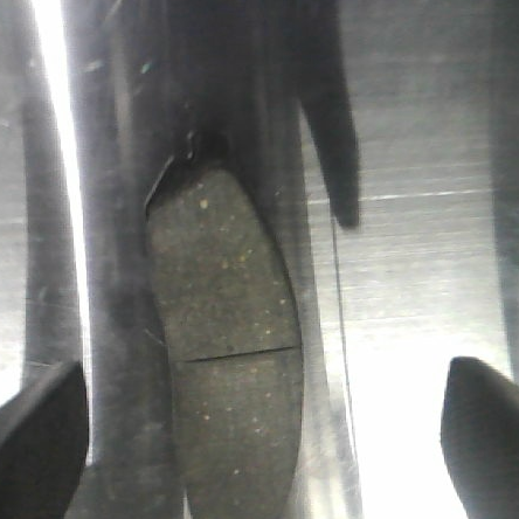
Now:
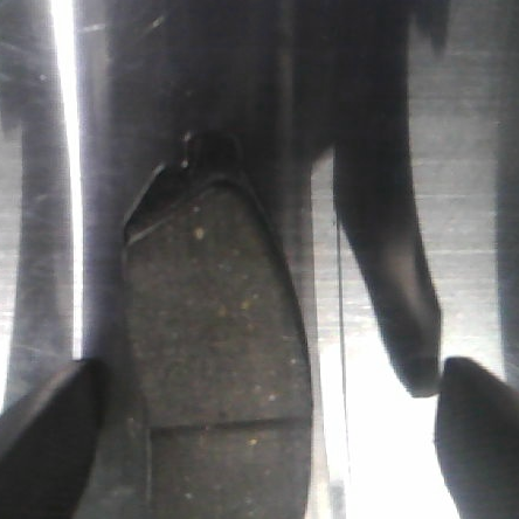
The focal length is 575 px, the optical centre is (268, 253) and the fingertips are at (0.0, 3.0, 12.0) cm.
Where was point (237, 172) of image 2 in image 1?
[230, 158]
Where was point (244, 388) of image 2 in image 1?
[246, 325]
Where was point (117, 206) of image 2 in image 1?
[139, 191]
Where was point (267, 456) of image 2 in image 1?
[267, 381]
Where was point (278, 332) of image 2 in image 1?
[269, 278]
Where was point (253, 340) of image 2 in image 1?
[250, 286]
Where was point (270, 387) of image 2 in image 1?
[265, 323]
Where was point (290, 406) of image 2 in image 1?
[283, 338]
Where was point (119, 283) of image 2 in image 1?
[141, 251]
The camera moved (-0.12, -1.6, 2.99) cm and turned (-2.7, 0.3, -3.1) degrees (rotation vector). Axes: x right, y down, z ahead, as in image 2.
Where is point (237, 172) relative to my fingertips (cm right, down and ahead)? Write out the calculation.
Same point in image 1: (230, 158)
Lens distortion: small
Without the rotation = (230, 158) rotated by (2.7, -0.3, 3.1) degrees = (233, 128)
Shift in y = 128 − 172 = -44 px
Pixels from centre = 128 − 253 = -125 px
Depth = (focal length × move down − pixels from centre × move ahead) / shift = (575 × (-1.6) − (-125) × 2.99) / (-44) = (-920 − (-373.75)) / (-44) = -546.25 / (-44) = 12.4 cm
Right of the camera = (x − centre x) × depth / focal length = (237 − 268) × 12.4 / 575 = -0.7 cm
Down from the camera = (y − centre y) × depth / focal length = (172 − 253) × 12.4 / 575 = -1.7 cm
Offset = (right, down, depth) − fingertips = (-0.7, -1.7, 12.4) − (0.0, 3.0, 12.0) = (-0.7, -4.7, 0.4) cm
Would closing now pinch that exact spot? no
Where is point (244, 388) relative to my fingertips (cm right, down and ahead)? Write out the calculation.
Same point in image 1: (246, 325)
Lens distortion: small
Without the rotation = (246, 325) rotated by (2.7, -0.3, 3.1) degrees = (240, 296)
Shift in y = 296 − 388 = -92 px
Pixels from centre = 296 − 253 = 43 px
Depth = (focal length × move down − pixels from centre × move ahead) / shift = (575 × (-1.6) − 43 × 2.99) / (-92) = (-920 − 128.57) / (-92) = -1048.57 / (-92) = 11.4 cm
Right of the camera = (x − centre x) × depth / focal length = (244 − 268) × 11.4 / 575 = -0.5 cm
Down from the camera = (y − centre y) × depth / focal length = (388 − 253) × 11.4 / 575 = 2.7 cm
Offset = (right, down, depth) − fingertips = (-0.5, 2.7, 11.4) − (0.0, 3.0, 12.0) = (-0.5, -0.3, -0.6) cm
Would closing now pinch that exact spot? yes
